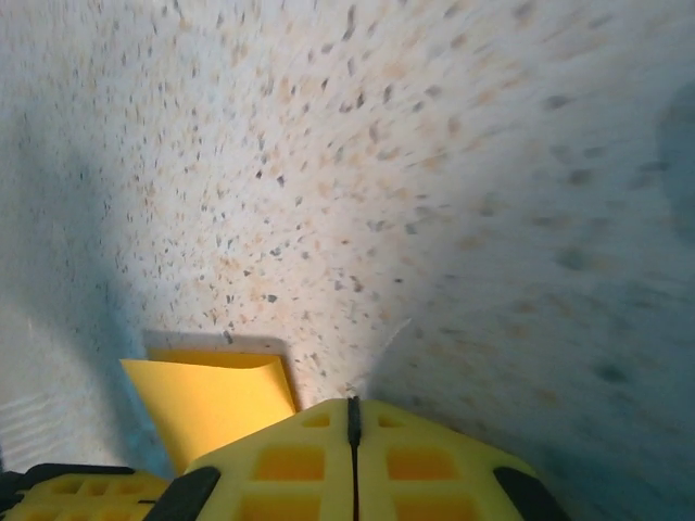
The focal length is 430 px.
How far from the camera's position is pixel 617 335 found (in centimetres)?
6.1

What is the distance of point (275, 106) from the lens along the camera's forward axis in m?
0.099

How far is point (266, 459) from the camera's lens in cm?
6.8

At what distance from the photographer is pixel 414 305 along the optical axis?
0.273 feet

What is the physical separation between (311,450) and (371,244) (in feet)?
0.133

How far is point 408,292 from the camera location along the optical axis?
0.083 meters

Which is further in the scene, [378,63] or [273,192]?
[273,192]

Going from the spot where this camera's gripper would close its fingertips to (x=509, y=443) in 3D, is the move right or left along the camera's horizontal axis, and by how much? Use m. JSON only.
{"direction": "right", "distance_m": 0.027}

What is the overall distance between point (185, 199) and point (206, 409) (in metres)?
0.070

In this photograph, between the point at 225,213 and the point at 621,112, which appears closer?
the point at 621,112

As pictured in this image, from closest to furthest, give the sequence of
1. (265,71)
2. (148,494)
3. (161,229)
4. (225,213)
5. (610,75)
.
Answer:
(610,75) < (265,71) < (225,213) < (161,229) < (148,494)

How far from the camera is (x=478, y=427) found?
3.09 inches

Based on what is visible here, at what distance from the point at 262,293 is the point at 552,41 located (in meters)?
0.086

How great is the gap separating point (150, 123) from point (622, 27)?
13.4 centimetres

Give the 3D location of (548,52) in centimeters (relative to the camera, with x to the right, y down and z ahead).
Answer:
(2.9, -3.0, 6.0)

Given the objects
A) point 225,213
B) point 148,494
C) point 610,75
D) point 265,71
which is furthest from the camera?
point 148,494

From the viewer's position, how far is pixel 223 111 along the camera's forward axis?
113 mm

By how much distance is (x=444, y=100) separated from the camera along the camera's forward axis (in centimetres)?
7.2

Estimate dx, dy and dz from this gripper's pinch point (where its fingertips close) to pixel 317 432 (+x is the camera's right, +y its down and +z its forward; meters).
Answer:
(-0.007, -0.005, -0.019)

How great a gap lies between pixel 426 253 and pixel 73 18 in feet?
0.588

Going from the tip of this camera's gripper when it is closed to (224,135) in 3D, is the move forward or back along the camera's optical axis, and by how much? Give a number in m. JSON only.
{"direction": "forward", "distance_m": 0.021}

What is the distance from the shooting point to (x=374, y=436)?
7.2cm

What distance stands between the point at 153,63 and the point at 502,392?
136mm

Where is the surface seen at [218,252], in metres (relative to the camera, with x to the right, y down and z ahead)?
(-0.039, -0.004, 0.126)

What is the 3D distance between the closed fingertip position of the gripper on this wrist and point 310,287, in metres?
0.032

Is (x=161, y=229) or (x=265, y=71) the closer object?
(x=265, y=71)

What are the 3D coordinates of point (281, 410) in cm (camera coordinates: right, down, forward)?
(-1.8, 3.9, 11.5)
